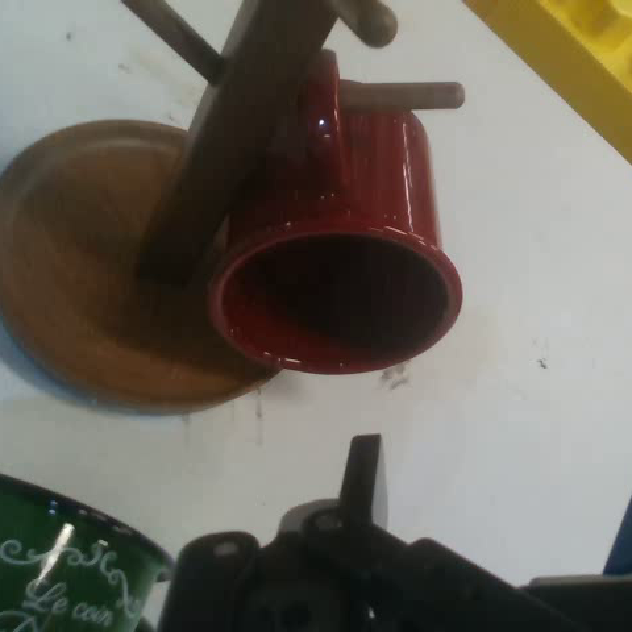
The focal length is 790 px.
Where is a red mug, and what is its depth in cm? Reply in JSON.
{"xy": [336, 279], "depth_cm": 38.7}
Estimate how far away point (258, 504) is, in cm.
35.2
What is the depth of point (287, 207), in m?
0.287
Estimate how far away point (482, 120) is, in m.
0.566
